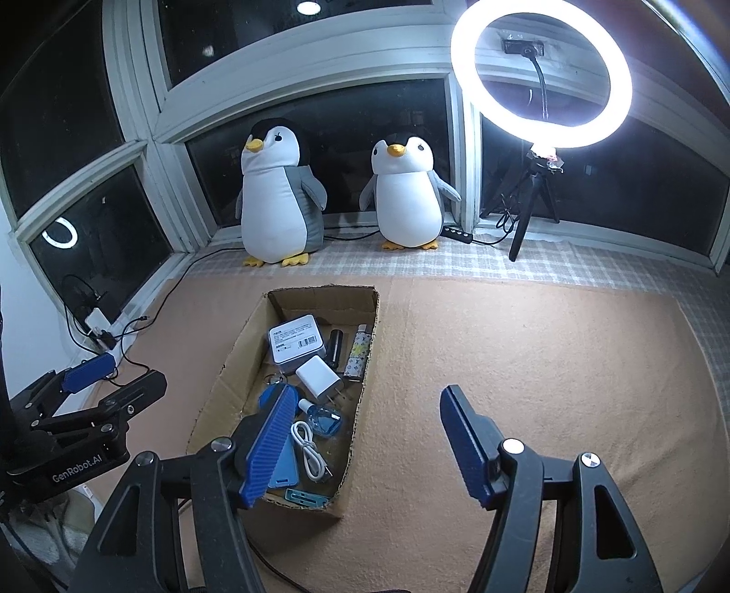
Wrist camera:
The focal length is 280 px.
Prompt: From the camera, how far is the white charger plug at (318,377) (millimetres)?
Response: approximately 310 millimetres

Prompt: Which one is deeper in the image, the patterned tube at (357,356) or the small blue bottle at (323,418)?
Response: the patterned tube

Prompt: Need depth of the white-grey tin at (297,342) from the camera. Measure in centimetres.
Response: approximately 34.6 centimetres

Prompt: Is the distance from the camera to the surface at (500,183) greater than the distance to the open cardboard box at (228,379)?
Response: yes

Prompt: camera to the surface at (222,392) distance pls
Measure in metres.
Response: approximately 0.289 metres

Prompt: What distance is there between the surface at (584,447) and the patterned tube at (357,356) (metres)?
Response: approximately 0.293 metres

